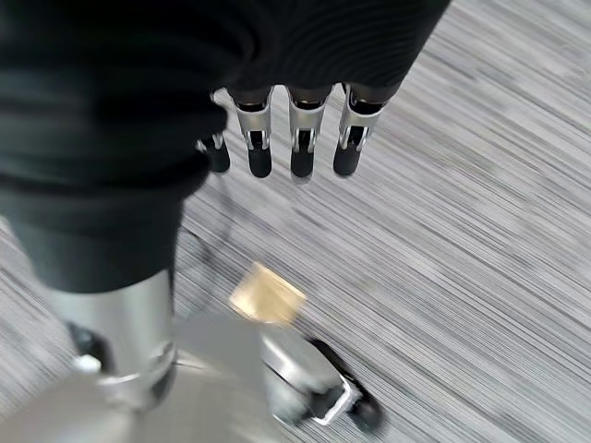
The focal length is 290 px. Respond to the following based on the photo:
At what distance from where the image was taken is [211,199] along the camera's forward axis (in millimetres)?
630

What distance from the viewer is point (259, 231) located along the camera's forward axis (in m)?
0.615

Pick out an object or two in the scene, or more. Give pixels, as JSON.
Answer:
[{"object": "small tan square", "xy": [265, 293]}]

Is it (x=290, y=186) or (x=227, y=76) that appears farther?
(x=290, y=186)

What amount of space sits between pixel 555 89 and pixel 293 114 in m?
0.909

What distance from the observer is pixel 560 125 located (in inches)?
26.70

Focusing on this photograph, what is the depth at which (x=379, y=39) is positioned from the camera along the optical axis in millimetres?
70

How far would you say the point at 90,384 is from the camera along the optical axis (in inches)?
8.89

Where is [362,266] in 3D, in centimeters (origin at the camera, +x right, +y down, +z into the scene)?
(17.0, 6.7, 60.9)

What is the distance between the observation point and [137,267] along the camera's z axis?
75 mm

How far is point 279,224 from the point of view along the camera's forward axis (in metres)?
0.617

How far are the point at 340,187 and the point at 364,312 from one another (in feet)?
0.873

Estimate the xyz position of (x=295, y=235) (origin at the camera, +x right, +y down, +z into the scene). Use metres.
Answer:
(0.031, 0.003, 0.612)

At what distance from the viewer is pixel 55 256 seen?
0.214 feet

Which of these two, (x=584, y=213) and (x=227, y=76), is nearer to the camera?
(x=227, y=76)

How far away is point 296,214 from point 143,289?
0.546 metres

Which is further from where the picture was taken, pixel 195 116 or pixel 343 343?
pixel 343 343

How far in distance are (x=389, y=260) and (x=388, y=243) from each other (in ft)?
0.122
